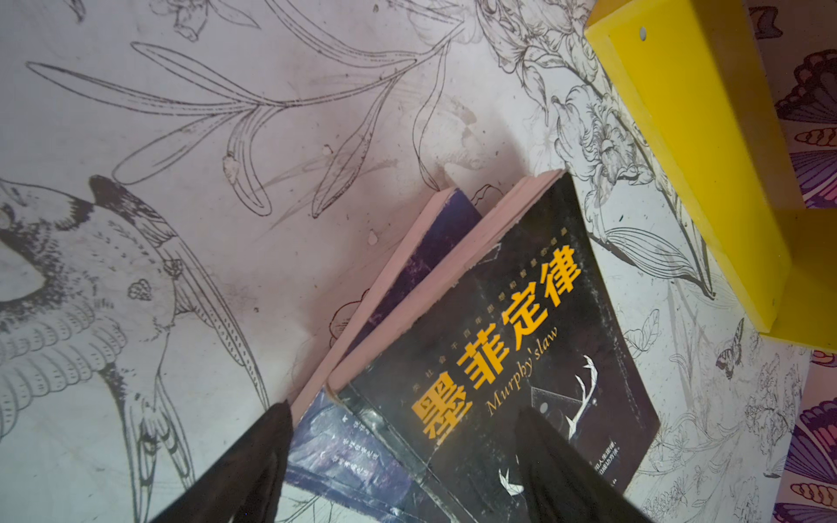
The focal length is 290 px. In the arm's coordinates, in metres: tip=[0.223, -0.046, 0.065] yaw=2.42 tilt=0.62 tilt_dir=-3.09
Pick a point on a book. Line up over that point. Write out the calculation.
Book: pixel (501, 336)
Going straight down, the gripper lands at: (369, 389)
Offset right in the image: about 0.071 m
Offset up in the image: about 0.010 m
Image right, in the arm's axes = (cos(yaw), sin(yaw)) = (cos(2.42), sin(2.42)) = (-0.751, 0.661)
Image up, in the arm's axes = (-sin(yaw), cos(yaw)) = (-0.661, -0.751)
Move = offset right * image right + offset up * image up = 0.071 * (-0.751, 0.661) + 0.010 * (-0.661, -0.751) = (-0.060, 0.039) m
New position = tip + move = (0.223, -0.046) + (-0.060, 0.039) = (0.163, -0.007) m
Distance to move = sqrt((-0.060)^2 + 0.039^2) = 0.072 m
Already lined up (within 0.02 m)? 0.072 >= 0.02, so no
